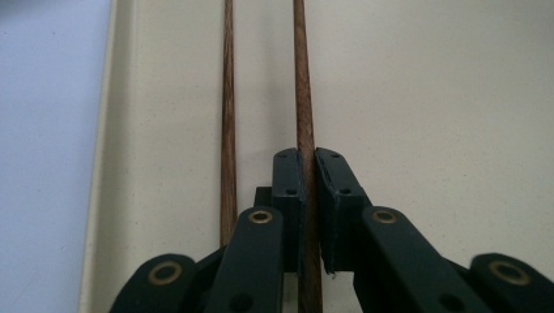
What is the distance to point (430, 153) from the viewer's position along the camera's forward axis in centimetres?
13.9

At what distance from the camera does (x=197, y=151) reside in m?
0.120

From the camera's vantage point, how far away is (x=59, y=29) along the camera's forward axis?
0.147m

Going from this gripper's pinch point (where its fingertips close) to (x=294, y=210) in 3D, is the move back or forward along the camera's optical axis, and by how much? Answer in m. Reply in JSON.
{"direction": "back", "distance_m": 0.036}

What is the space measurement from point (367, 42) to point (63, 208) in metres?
0.178

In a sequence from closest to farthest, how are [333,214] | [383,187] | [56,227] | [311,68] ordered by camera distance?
[333,214]
[56,227]
[383,187]
[311,68]

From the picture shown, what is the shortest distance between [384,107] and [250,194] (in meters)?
0.091

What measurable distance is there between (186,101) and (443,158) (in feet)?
0.419

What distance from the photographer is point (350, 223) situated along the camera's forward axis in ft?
0.253

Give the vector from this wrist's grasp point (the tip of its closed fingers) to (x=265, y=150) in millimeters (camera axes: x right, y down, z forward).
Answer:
(-15, -10, 12)

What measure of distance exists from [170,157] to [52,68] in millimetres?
76

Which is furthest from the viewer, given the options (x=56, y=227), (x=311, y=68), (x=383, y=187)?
(x=311, y=68)

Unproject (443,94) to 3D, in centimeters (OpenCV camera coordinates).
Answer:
(9.6, -3.6, 16.3)

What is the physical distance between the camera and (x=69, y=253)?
94 millimetres

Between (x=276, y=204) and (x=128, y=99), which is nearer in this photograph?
(x=276, y=204)

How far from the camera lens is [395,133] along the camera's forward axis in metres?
0.142

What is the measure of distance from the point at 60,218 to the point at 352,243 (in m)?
0.100

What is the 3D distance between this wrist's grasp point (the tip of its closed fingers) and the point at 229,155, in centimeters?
3.1

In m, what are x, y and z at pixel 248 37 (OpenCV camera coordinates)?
(-0.016, -0.069, 0.162)

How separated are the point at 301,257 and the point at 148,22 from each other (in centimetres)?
15.0

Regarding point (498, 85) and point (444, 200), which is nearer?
point (444, 200)

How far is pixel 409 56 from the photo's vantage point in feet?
0.579

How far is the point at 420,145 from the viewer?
14.1cm

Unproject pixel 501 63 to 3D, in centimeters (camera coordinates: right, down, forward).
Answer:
(15.0, -6.3, 18.9)

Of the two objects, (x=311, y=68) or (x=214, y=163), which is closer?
(x=214, y=163)

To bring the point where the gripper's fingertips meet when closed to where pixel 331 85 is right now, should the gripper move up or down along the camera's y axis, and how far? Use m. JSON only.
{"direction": "up", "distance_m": 0.046}

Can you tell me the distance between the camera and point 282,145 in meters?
0.124
